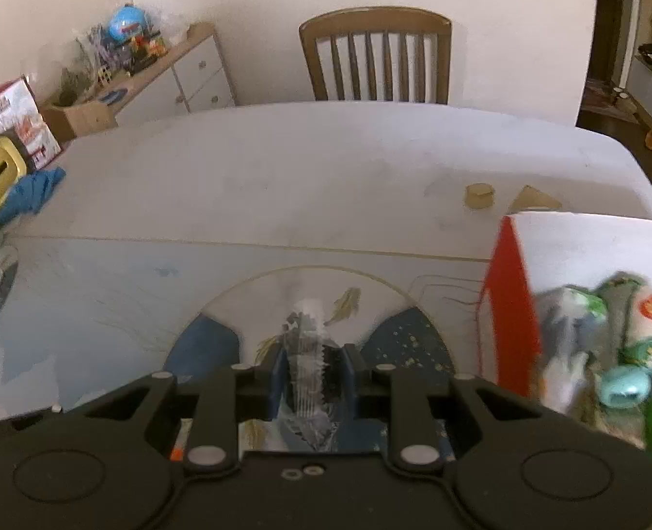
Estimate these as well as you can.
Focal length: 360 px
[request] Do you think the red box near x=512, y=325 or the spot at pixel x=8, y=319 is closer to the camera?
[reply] the red box near x=512, y=325
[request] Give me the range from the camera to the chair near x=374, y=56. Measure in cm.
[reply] 101 centimeters
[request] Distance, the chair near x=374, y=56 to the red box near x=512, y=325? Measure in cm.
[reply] 109 centimeters
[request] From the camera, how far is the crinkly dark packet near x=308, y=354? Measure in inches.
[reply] 5 inches
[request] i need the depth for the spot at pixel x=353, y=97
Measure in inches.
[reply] 44 inches
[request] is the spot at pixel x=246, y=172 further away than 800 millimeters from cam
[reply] no
